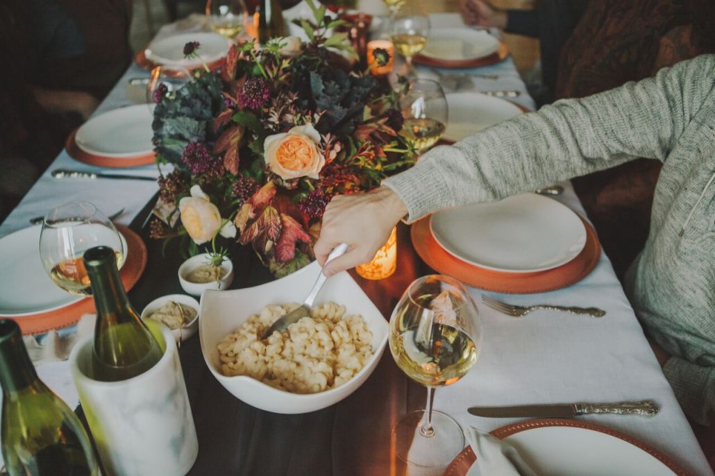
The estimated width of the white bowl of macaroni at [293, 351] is 230 mm.
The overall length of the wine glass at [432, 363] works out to 227 mm.
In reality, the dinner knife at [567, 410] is 18 mm wide.
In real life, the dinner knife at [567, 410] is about 237 mm long.
